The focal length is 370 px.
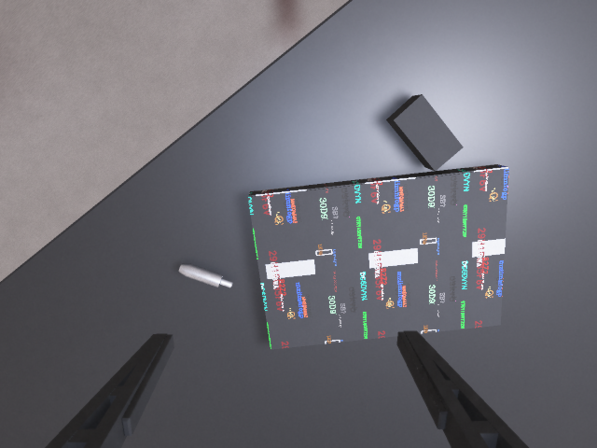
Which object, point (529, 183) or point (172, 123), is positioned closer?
point (529, 183)

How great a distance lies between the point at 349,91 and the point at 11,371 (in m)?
0.411

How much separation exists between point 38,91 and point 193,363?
3.933ft

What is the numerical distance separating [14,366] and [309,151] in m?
0.351

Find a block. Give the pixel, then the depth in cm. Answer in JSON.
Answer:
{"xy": [424, 133], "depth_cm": 28.3}

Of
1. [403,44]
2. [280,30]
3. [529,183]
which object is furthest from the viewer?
[280,30]

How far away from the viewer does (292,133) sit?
30.3cm

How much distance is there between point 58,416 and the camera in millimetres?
378

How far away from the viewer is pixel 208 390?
37.3 cm

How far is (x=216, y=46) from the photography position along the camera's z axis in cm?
113.2

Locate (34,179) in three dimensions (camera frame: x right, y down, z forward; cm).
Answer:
(-88.2, -14.8, 123.4)

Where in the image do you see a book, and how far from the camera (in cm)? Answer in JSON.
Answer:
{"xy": [381, 255], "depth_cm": 31.6}

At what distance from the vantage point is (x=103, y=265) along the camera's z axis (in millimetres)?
332

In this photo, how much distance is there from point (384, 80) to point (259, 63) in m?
0.956

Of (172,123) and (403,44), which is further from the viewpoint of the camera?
(172,123)

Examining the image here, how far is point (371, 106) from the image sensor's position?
29.9 cm

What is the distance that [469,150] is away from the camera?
311 millimetres

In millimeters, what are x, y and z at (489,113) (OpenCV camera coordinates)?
(156, -90, 302)

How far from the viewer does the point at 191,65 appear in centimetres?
114.6

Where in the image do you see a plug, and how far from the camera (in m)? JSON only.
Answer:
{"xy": [203, 275], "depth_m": 0.325}
